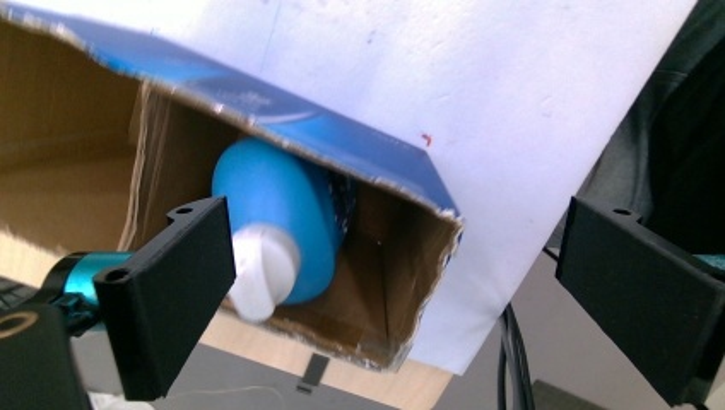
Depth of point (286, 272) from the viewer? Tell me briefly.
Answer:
Around 15.9 cm.
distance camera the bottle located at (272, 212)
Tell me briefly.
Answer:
Its depth is about 17.3 cm.
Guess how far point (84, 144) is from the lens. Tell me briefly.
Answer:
28.6 cm from the camera.
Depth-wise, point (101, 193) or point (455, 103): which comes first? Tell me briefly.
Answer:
Point (101, 193) is nearer the lens.
